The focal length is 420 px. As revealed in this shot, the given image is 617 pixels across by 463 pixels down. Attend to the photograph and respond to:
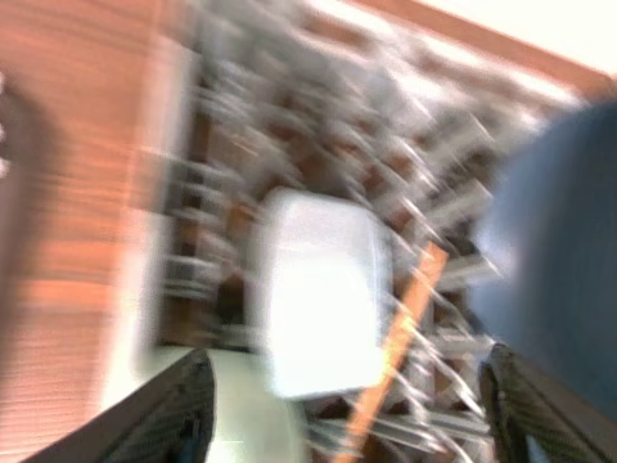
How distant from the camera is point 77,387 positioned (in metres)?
0.26

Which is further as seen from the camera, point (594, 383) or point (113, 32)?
point (113, 32)

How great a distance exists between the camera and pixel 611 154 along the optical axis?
210 mm

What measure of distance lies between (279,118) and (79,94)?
14.2 cm

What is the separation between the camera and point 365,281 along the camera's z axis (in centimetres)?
21.0

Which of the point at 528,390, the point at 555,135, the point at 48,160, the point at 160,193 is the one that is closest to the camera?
the point at 528,390

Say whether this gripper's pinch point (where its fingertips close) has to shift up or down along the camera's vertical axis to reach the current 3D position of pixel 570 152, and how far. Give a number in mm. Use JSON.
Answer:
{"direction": "up", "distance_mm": 80}

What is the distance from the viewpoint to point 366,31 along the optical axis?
295 mm

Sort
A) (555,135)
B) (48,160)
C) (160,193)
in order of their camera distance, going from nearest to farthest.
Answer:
(160,193)
(555,135)
(48,160)

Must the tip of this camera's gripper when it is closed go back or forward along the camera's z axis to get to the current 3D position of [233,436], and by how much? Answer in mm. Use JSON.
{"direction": "forward", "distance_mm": 73}

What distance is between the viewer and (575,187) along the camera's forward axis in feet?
0.76

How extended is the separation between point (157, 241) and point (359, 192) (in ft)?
0.62

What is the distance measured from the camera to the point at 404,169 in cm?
35.9

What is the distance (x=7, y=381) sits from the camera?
251 mm

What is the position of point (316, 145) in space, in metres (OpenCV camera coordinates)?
(0.008, -0.070, 0.343)

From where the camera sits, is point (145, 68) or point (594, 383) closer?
point (594, 383)

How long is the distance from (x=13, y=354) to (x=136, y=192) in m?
0.12

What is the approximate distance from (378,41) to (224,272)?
201mm

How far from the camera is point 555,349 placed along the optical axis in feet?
0.82

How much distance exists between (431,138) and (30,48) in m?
0.31

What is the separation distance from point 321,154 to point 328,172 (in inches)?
0.62

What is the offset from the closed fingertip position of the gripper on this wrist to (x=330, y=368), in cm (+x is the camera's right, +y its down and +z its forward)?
(0.5, 3.7, 12.3)

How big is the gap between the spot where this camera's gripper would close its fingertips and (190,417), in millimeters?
32

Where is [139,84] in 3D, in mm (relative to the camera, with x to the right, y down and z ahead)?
(-125, -110, 321)

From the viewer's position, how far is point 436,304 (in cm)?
34.5

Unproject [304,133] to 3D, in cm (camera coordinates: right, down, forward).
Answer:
(-0.3, -8.0, 34.0)
